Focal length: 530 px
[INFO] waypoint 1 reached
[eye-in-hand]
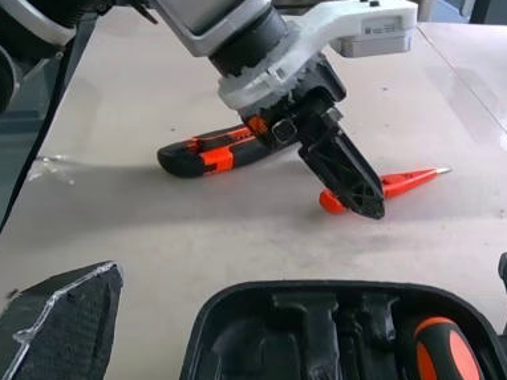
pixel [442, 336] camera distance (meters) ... 0.233
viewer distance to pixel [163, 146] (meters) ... 0.396
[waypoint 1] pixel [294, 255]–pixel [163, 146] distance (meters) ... 0.146
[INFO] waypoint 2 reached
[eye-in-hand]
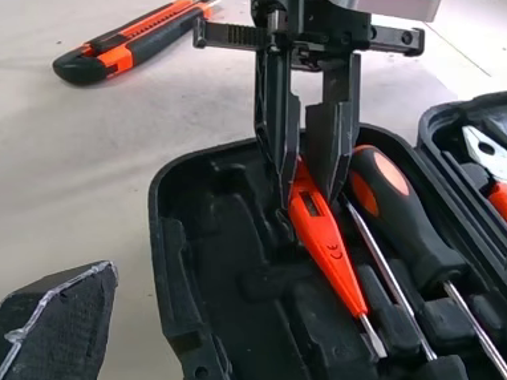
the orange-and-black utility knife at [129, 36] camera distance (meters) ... 0.381
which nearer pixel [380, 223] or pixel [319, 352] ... pixel [319, 352]
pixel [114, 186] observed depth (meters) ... 0.289
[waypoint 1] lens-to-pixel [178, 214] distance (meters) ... 0.333
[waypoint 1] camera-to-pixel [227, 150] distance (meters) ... 0.373
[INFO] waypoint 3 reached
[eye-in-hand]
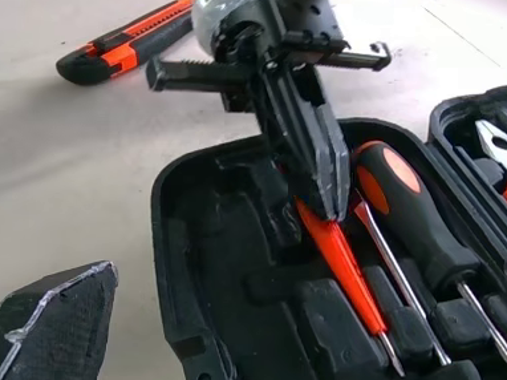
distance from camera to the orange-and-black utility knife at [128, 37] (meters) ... 0.371
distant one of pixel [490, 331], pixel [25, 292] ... pixel [490, 331]
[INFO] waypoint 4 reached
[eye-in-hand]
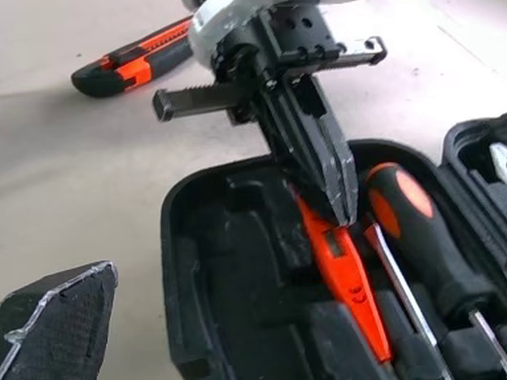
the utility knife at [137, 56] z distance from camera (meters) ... 0.369
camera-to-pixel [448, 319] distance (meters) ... 0.210
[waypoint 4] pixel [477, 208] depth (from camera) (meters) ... 0.243
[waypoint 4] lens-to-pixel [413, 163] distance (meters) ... 0.266
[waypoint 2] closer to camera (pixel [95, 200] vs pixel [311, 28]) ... pixel [311, 28]
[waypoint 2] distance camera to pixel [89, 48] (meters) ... 0.364
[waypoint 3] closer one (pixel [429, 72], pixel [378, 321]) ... pixel [378, 321]
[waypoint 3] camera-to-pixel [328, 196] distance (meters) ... 0.228
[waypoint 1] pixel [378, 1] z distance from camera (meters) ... 0.299
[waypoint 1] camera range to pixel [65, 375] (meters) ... 0.074
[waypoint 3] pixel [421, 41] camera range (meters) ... 0.398
